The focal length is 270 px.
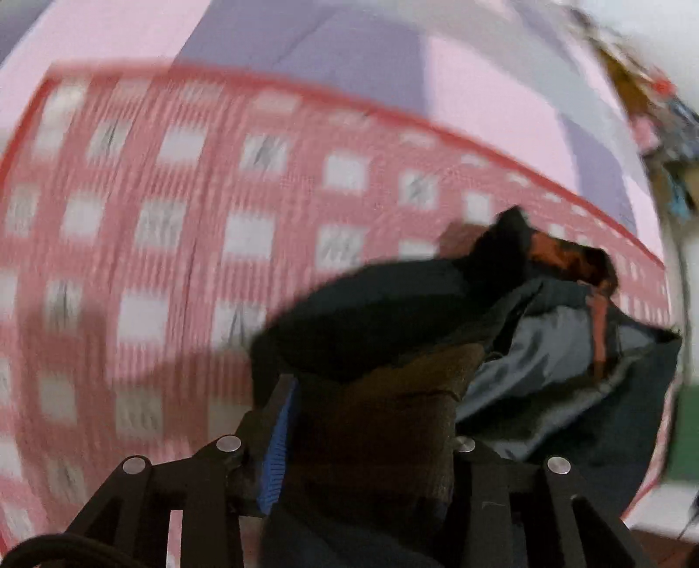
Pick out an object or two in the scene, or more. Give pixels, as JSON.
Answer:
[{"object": "dark jacket", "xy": [393, 315]}, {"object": "red-and-white checked cloth", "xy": [174, 218]}]

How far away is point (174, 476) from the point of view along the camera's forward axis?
5.4 centimetres
